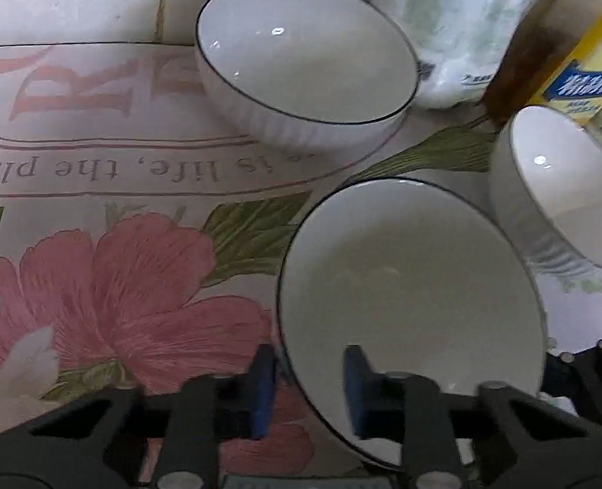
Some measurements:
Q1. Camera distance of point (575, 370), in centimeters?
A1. 18.0 cm.

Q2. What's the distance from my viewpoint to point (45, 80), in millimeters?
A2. 225 mm.

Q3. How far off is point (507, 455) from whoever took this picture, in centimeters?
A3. 6.6 cm.

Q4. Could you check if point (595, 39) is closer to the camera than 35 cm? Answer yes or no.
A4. Yes.

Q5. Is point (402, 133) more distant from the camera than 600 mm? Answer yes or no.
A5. No.

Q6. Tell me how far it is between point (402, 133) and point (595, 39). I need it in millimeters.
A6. 153 mm.

